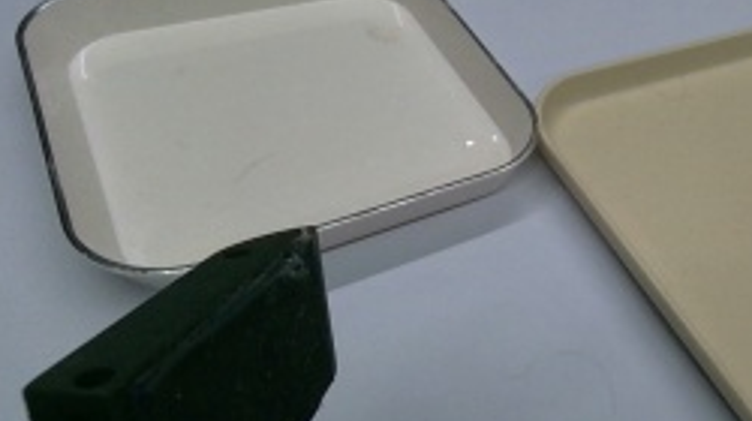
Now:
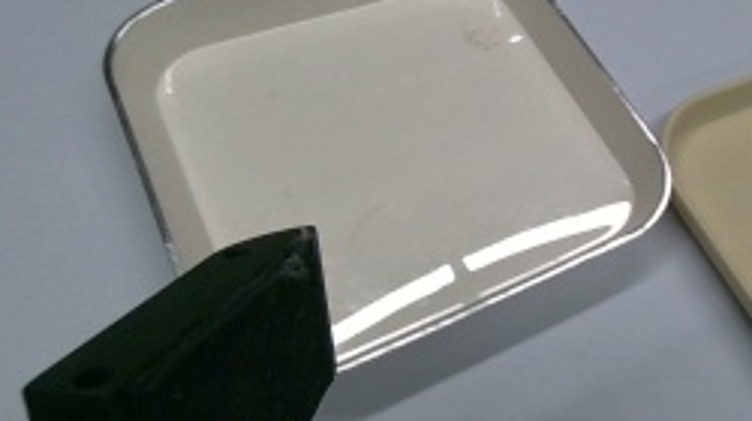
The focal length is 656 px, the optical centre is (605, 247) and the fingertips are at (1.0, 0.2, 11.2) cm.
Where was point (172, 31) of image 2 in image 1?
[91, 16]
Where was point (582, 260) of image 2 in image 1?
[443, 191]
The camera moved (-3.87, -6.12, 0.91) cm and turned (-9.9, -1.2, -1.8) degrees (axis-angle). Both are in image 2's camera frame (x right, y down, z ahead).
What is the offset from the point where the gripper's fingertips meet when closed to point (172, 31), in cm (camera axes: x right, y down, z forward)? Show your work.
Match in image 1: (91, 16)
Lens distortion: small
Without the rotation = (91, 16) rotated by (9.9, 1.2, 1.8) degrees = (81, -133)
Disparity in y = -133 - 31 = -164 px
Pixels from centre = -133 - 247 = -380 px
Depth = (focal length * move down - pixels from centre * move ahead) / disparity = (656 * (-6.12) - (-380) * 0.91) / (-164) = (-4014.72 - (-345.8)) / (-164) = -3668.92 / (-164) = 22.4 cm
Right of the camera ~ -15.0 cm
Down from the camera ~ -7.4 cm
Offset = (right, down, depth) - fingertips = (-15.0, -7.4, 22.4) - (1.0, 0.2, 11.2) = (-16.0, -7.6, 11.2) cm
Would the fingertips close on that exact spot? no
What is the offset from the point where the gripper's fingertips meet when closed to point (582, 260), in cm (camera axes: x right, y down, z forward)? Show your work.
Match in image 1: (443, 191)
Lens distortion: small
Without the rotation = (443, 191) rotated by (9.9, 1.2, 1.8) degrees = (456, 69)
Disparity in y = 69 - 260 = -191 px
Pixels from centre = 69 - 247 = -178 px
Depth = (focal length * move down - pixels from centre * move ahead) / disparity = (656 * (-6.12) - (-178) * 0.91) / (-191) = (-4014.72 - (-161.98)) / (-191) = -3852.74 / (-191) = 20.2 cm
Right of the camera = (x - centre x) * depth / focal length = (582 - 605) * 20.2 / 656 = -0.7 cm
Down from the camera = (y - centre y) * depth / focal length = (260 - 247) * 20.2 / 656 = 0.4 cm
Offset = (right, down, depth) - fingertips = (-0.7, 0.4, 20.2) - (1.0, 0.2, 11.2) = (-1.7, 0.2, 9.0) cm
Would the fingertips close on that exact spot? no
